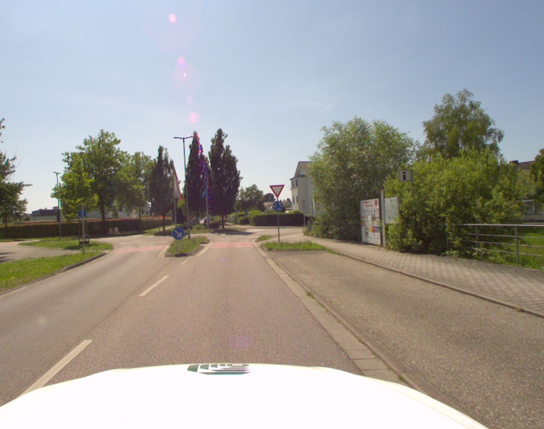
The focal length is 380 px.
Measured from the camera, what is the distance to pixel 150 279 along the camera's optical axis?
9846mm

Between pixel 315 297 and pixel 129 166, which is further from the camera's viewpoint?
pixel 129 166

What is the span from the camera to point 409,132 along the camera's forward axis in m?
21.4

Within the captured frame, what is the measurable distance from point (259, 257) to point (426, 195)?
21.7 ft

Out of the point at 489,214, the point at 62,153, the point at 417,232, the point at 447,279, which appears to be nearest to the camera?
the point at 447,279

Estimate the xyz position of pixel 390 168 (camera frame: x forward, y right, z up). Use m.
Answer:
(20.06, 5.72, 2.24)

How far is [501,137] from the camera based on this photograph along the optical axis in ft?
142

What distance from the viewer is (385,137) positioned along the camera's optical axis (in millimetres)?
21864

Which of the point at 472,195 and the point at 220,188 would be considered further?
the point at 220,188

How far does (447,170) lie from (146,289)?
34.1 ft

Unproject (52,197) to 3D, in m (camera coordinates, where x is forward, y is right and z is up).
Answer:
(50.53, -32.12, 2.49)

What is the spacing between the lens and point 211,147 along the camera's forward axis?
42577 mm

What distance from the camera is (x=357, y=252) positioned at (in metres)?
15.0

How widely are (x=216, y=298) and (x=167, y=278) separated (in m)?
3.16

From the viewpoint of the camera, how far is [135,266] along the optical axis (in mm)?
13465

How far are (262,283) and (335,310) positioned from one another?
2992mm

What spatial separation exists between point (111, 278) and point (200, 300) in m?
4.52

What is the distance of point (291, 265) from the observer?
1278cm

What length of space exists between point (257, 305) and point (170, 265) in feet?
23.4

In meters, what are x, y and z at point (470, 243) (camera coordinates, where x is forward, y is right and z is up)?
(12.82, 6.01, -0.91)

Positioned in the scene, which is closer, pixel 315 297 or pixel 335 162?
pixel 315 297

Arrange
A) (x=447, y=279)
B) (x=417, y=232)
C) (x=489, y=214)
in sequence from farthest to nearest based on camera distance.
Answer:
(x=417, y=232)
(x=489, y=214)
(x=447, y=279)

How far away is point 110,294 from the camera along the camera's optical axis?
7842mm
